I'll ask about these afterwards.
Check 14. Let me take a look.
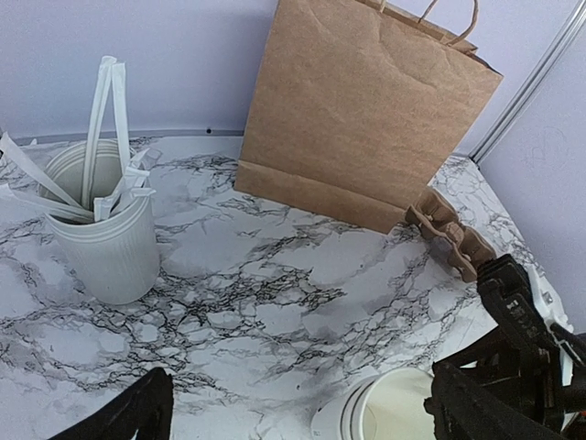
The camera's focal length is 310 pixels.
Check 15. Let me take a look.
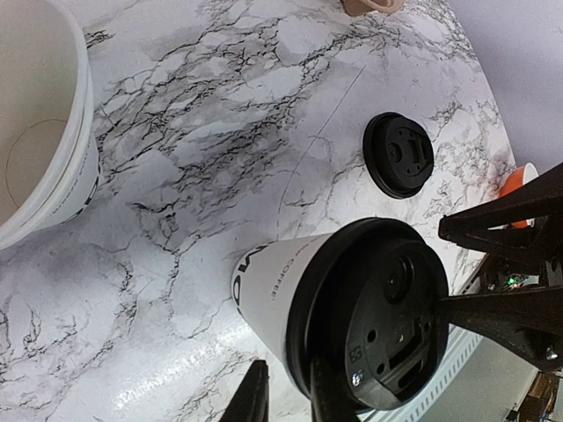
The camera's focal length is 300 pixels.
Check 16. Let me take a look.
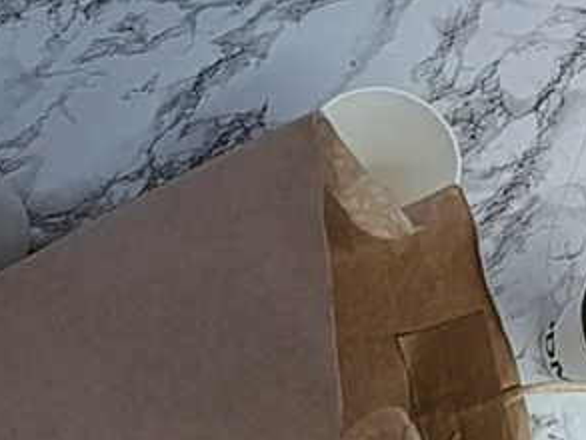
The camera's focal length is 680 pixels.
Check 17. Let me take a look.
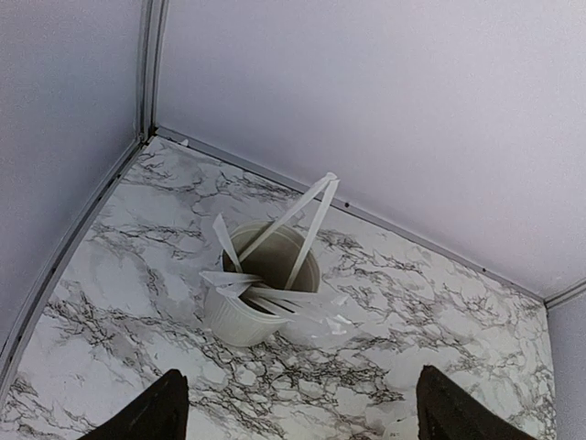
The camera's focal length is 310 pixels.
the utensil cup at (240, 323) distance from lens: 306 mm
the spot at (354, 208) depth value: 616 mm
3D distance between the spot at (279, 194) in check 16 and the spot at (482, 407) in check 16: 121 mm
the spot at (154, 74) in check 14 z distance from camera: 429 mm
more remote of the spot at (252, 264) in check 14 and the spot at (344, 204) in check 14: The spot at (344, 204) in check 14
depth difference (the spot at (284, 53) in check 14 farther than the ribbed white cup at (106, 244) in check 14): 66 mm
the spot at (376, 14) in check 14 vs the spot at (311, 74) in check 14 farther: The spot at (311, 74) in check 14
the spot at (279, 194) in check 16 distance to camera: 193 mm
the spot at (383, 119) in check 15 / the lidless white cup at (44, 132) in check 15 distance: 289 mm
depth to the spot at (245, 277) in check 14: 384 mm
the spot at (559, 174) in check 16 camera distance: 502 mm
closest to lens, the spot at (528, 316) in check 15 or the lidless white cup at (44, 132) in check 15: The spot at (528, 316) in check 15
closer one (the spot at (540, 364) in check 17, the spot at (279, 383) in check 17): The spot at (279, 383) in check 17
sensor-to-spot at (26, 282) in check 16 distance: 266 mm
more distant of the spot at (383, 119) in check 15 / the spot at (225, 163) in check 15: The spot at (383, 119) in check 15
